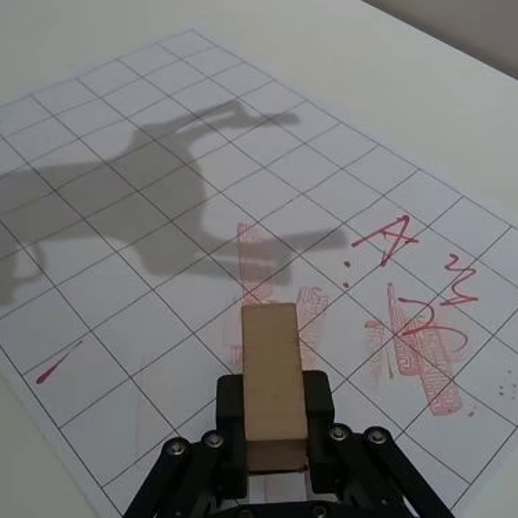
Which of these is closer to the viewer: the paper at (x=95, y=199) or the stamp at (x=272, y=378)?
The stamp is in front.
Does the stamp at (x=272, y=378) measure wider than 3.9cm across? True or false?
false
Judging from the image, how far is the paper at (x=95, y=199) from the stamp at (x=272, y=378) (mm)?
Estimated: 133mm.
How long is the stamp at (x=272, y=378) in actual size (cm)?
I make the stamp at (x=272, y=378) about 5.2cm.
